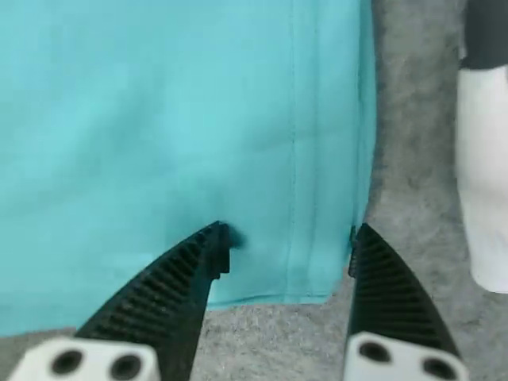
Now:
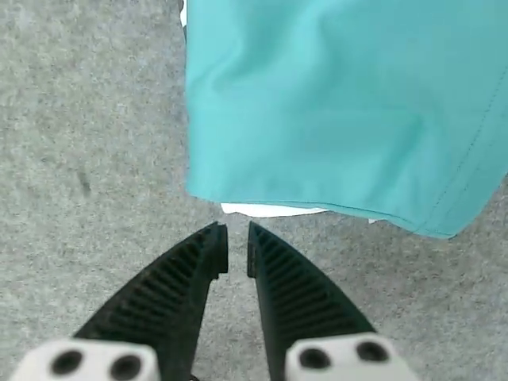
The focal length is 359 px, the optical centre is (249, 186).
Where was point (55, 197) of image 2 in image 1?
hidden
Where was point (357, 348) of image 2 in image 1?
on the gripper
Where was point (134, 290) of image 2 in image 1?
on the gripper
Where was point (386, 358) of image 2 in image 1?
on the gripper
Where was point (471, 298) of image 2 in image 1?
out of view
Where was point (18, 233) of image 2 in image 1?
hidden
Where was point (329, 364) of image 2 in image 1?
on the gripper
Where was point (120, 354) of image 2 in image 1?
on the gripper
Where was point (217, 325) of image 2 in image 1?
out of view
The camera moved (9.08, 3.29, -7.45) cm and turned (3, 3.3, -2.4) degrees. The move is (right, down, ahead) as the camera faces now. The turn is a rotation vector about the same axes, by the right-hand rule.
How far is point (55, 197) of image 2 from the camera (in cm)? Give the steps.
In image 1: hidden, so can't triangulate
Depth: about 22.6 cm
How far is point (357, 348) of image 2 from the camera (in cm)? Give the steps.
In image 1: it moves with the camera, so can't triangulate
Depth: about 7.7 cm
